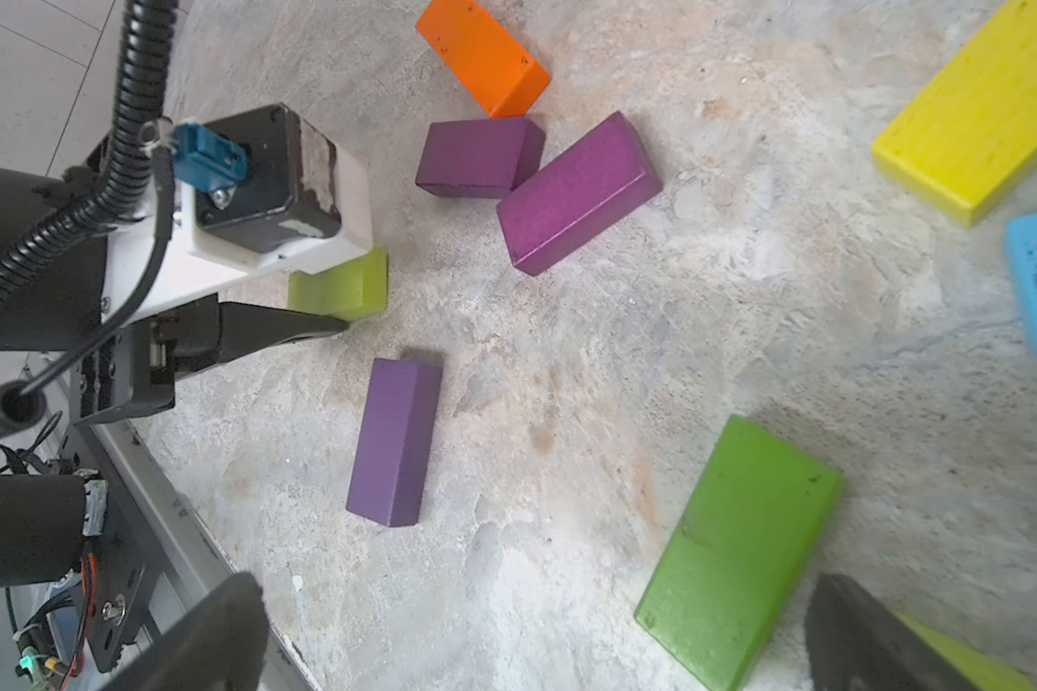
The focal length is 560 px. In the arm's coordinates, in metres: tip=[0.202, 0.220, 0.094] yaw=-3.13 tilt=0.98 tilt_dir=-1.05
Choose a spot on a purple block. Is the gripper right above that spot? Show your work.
Purple block: pixel (596, 182)
Where the gripper would land: (697, 563)
Offset right in the image ≈ -0.026 m
Offset up in the image ≈ 0.114 m
Image right, in the arm's axes = (cos(yaw), sin(yaw)) = (cos(-3.13), sin(-3.13)) = (-1.000, -0.012)
Image up, in the arm's axes = (-sin(yaw), cos(yaw)) = (0.012, -1.000)
Move = offset right × image right + offset up × image up = -0.026 × (-1.000, -0.012) + 0.114 × (0.012, -1.000) = (0.027, -0.114) m
Target = tip + move = (0.202, 0.220) + (0.027, -0.114) = (0.229, 0.106) m
Distance to move = √(0.027² + (-0.114)²) = 0.117 m
Lined up (within 0.02 m)? 0.117 ≥ 0.02, so no
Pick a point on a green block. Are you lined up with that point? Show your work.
Green block: pixel (761, 503)
Where the gripper would land: (697, 563)
Offset right in the image ≈ 0.019 m
Offset up in the image ≈ 0.014 m
Image right, in the arm's axes = (cos(yaw), sin(yaw)) = (cos(-3.13), sin(-3.13)) = (-1.000, -0.012)
Image up, in the arm's axes = (-sin(yaw), cos(yaw)) = (0.012, -1.000)
Move = offset right × image right + offset up × image up = 0.019 × (-1.000, -0.012) + 0.014 × (0.012, -1.000) = (-0.019, -0.014) m
Target = tip + move = (0.202, 0.220) + (-0.019, -0.014) = (0.183, 0.206) m
Distance to move = √((-0.019)² + (-0.014)²) = 0.024 m
Lined up (within 0.02 m)? 0.024 ≥ 0.02, so no
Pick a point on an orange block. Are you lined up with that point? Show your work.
Orange block: pixel (491, 61)
Where the gripper would land: (697, 563)
Offset right in the image ≈ -0.075 m
Offset up in the image ≈ 0.185 m
Image right, in the arm's axes = (cos(yaw), sin(yaw)) = (cos(-3.13), sin(-3.13)) = (-1.000, -0.012)
Image up, in the arm's axes = (-sin(yaw), cos(yaw)) = (0.012, -1.000)
Move = offset right × image right + offset up × image up = -0.075 × (-1.000, -0.012) + 0.185 × (0.012, -1.000) = (0.077, -0.184) m
Target = tip + move = (0.202, 0.220) + (0.077, -0.184) = (0.279, 0.036) m
Distance to move = √(0.077² + (-0.184)²) = 0.199 m
Lined up (within 0.02 m)? 0.199 ≥ 0.02, so no
